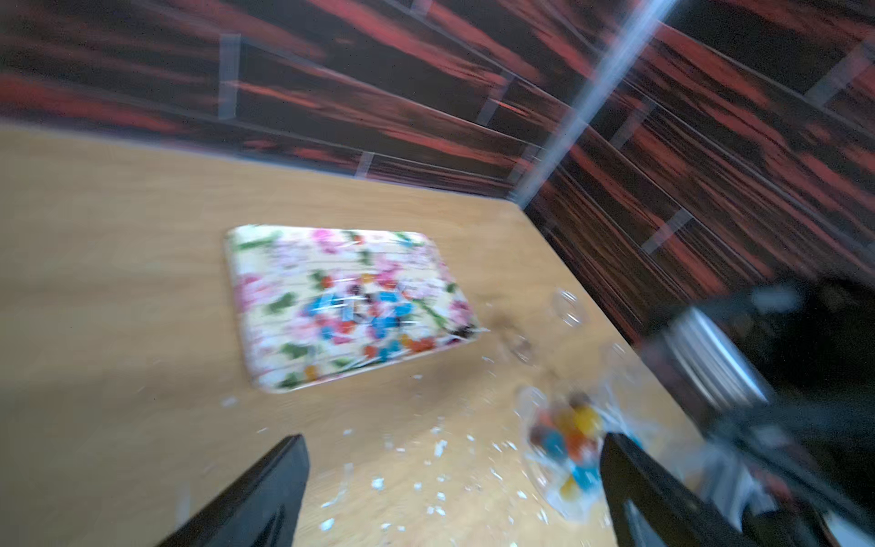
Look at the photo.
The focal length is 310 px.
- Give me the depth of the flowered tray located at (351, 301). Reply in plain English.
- Approximately 39.2 cm.
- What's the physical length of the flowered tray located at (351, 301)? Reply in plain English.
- Best guess, 30.0 cm.
